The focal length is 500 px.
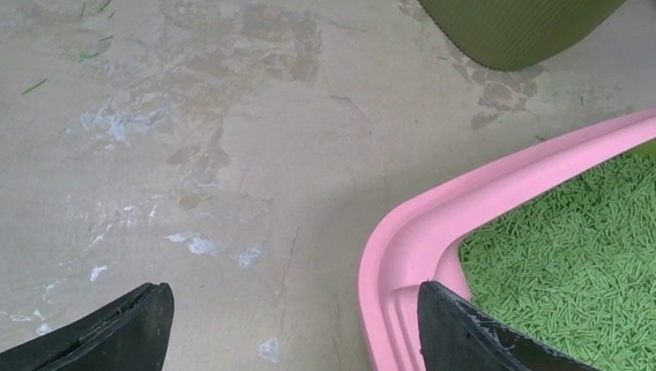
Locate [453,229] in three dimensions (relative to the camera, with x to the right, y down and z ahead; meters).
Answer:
(0.073, 0.026, 0.290)

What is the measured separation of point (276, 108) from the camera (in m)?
0.422

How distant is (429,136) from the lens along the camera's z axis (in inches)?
17.38

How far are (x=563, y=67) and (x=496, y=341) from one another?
48.3cm

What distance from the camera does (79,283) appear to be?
0.336 m

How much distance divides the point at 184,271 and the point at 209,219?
0.142 feet

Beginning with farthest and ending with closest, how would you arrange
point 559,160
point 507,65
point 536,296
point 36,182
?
point 507,65, point 536,296, point 36,182, point 559,160

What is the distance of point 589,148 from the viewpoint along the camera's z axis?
0.980ft

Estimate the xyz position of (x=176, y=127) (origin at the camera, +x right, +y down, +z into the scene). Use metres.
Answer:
(-0.122, -0.046, 0.397)

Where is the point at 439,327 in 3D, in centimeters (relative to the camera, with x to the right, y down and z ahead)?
(2.7, 3.5, 12.1)

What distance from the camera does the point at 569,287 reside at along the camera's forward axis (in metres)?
0.388

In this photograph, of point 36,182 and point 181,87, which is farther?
point 181,87

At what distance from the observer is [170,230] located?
0.363 meters

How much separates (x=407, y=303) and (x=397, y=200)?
0.144m

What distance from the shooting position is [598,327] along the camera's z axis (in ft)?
1.259

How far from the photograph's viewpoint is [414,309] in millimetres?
277

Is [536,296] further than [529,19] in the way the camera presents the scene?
No

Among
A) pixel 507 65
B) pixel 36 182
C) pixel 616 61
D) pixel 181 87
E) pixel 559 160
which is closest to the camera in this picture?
pixel 559 160

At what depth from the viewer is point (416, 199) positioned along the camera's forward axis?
1.046 feet

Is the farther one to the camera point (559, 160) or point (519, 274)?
point (519, 274)

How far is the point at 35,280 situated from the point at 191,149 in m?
0.144

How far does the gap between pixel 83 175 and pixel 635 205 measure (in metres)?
0.444

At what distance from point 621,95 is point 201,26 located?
0.417m
